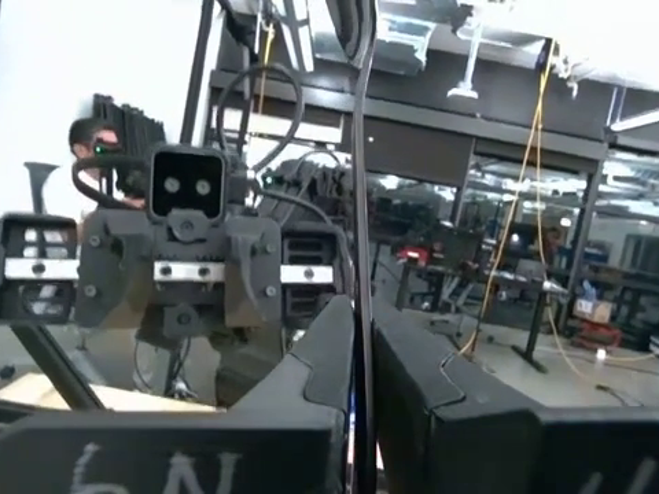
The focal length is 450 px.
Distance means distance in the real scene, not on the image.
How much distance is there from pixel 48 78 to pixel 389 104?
2921 millimetres

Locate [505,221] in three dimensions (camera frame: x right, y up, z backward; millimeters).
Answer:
(1767, 254, -4505)

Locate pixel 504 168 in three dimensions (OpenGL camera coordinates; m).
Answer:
(1.737, 0.784, -4.459)

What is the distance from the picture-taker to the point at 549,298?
4.668 m

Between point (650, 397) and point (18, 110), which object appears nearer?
point (18, 110)

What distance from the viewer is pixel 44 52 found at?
243.4 cm

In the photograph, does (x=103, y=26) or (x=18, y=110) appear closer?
(x=18, y=110)

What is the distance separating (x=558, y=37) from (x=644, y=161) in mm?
1792

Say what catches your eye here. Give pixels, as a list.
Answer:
- black spoon (359, 207)

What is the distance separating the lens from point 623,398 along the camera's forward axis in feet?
11.932

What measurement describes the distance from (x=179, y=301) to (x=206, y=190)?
0.070m

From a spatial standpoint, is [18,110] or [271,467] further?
[18,110]

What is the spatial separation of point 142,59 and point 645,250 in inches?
195.99

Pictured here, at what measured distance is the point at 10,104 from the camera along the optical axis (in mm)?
2330

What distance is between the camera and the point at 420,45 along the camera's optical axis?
157.28 inches

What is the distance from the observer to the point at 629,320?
4.705m

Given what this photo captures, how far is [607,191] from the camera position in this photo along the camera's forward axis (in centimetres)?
456.6

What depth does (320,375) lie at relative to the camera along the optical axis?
6.7cm
